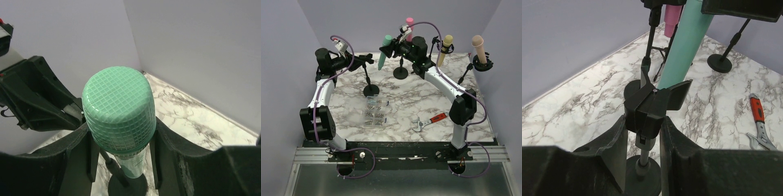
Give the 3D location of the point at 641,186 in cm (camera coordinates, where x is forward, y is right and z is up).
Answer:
(35.5, -2.7, -19.3)

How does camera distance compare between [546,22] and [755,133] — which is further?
[755,133]

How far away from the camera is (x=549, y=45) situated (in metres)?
0.413

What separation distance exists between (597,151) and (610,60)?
57.4 centimetres

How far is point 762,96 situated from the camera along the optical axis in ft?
2.068

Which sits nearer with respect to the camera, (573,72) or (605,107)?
(605,107)

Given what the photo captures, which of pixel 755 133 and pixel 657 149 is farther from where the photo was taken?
pixel 755 133

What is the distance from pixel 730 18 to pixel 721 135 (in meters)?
0.592

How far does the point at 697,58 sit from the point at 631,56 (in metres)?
0.292

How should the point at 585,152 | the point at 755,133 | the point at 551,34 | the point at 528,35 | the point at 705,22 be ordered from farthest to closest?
the point at 755,133 → the point at 551,34 → the point at 528,35 → the point at 705,22 → the point at 585,152

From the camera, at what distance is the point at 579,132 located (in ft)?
1.383

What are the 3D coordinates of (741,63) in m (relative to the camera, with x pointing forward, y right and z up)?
(0.738, 0.408, 0.168)

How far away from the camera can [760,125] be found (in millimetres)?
529

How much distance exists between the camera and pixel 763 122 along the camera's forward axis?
53.5 centimetres

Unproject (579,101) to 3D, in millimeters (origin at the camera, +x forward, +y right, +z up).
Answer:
(477, -223, -3)

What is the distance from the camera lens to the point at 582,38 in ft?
1.600

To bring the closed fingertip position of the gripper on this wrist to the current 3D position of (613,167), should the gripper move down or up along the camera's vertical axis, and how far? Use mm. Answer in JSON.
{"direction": "down", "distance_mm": 19}

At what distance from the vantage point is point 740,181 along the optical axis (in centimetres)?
3.0

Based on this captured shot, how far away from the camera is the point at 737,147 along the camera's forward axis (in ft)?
1.554

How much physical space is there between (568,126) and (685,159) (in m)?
0.448

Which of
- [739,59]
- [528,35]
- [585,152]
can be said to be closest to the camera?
[585,152]

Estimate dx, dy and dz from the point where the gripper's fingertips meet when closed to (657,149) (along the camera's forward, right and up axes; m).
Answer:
(0.281, 0.018, -0.115)

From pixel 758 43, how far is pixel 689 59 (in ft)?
2.467

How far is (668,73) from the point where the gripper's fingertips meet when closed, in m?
0.089

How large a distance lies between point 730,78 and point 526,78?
0.697m

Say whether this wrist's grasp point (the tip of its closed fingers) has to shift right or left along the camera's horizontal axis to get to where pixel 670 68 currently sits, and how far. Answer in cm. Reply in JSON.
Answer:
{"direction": "right", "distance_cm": 2.9}

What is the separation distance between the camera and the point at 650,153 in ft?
1.377
